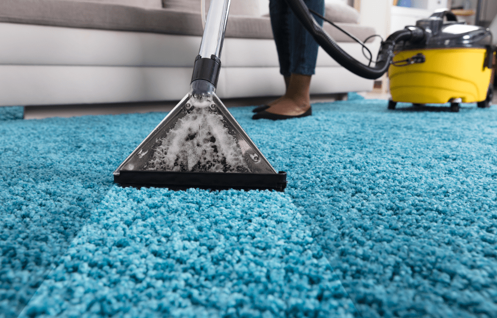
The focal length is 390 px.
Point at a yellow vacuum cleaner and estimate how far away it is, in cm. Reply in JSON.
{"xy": [443, 64], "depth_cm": 133.7}
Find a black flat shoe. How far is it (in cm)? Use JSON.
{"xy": [279, 116], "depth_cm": 119.5}
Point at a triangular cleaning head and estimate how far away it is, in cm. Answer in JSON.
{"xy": [199, 154], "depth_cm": 63.1}
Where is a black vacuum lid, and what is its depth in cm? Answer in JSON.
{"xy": [449, 34], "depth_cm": 132.3}
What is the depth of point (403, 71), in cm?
140.2
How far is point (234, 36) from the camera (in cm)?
151.7
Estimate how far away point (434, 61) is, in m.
1.340
